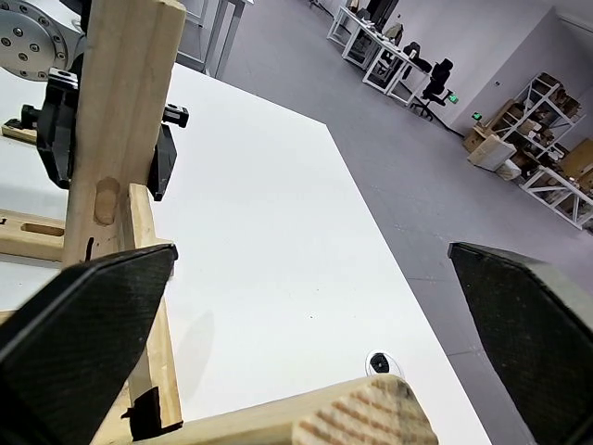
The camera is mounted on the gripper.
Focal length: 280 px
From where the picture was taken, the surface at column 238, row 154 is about 52 cm away.
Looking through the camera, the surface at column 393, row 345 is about 38 cm away.
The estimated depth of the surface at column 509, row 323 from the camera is 7 cm.
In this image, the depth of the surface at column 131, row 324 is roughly 7 cm.
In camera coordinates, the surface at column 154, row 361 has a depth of 11 cm.
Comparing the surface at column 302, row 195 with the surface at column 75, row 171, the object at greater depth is the surface at column 302, row 195.
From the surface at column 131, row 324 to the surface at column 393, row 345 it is 37 cm.
